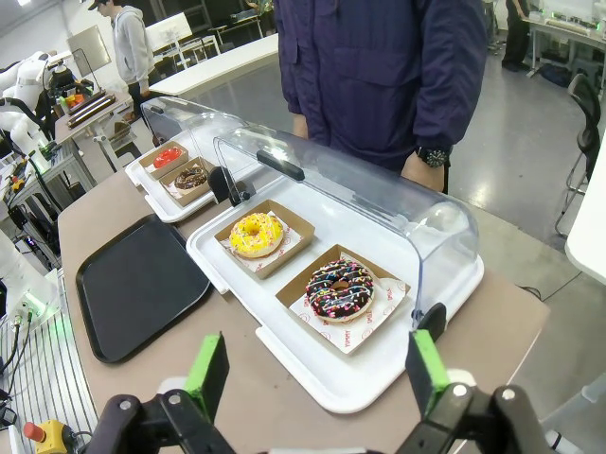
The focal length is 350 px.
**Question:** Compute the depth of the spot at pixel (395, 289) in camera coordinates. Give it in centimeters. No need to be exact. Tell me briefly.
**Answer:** Estimated at 45cm.

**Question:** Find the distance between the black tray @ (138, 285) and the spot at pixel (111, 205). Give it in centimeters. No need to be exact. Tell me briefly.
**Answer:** Looks like 40cm.

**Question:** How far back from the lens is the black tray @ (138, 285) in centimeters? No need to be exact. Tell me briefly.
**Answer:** Depth: 62cm.

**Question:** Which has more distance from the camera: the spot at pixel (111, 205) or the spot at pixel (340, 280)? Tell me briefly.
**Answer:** It would be the spot at pixel (111, 205).

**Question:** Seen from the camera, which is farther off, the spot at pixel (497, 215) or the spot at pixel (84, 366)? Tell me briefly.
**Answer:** My answer is the spot at pixel (497, 215).

